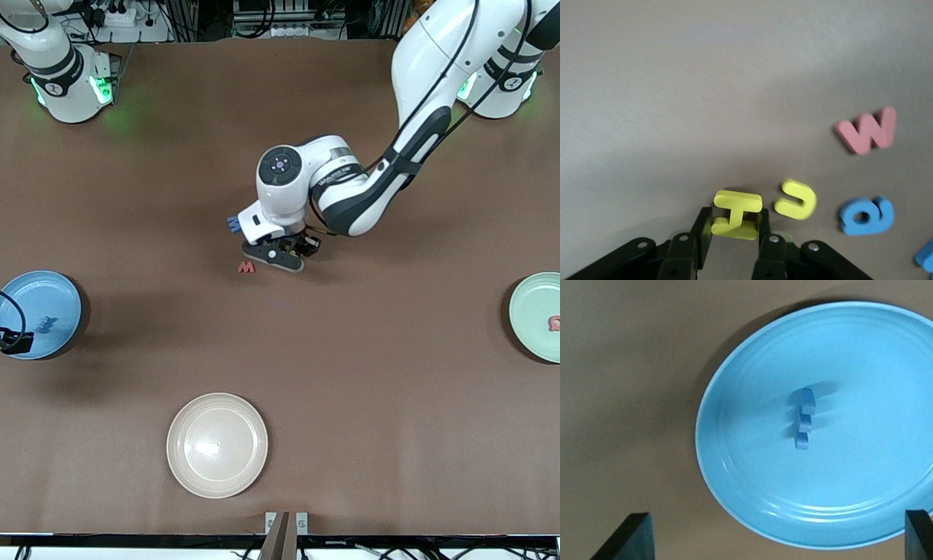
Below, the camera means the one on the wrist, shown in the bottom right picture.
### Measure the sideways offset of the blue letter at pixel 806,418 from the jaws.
right 1.1cm

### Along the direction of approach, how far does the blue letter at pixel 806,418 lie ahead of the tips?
around 12.0cm

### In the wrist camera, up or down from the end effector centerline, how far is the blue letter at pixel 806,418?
up 0.9cm

